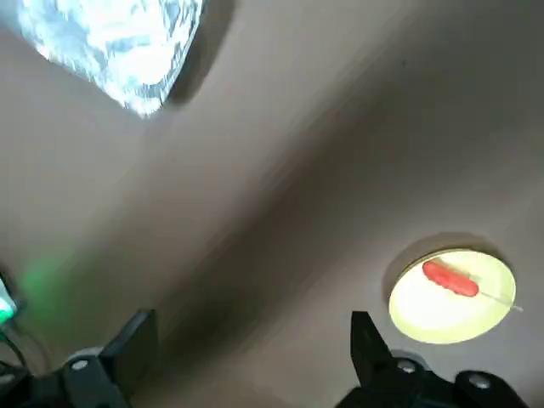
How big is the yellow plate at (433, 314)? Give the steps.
True size ≈ 18.6 cm
Edges: (390, 296), (514, 296)
Size in the image = 514 - 390 = 124 px
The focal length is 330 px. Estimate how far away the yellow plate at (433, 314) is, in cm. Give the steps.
Distance from the camera = focal length · true size / size in the image = 330 · 18.6 / 124 = 49.5 cm
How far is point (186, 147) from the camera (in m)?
0.433
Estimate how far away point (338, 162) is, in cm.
43.4
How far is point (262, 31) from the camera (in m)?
0.369
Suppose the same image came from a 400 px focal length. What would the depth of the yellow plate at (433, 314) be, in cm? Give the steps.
Distance from the camera = focal length · true size / size in the image = 400 · 18.6 / 124 = 60.0 cm
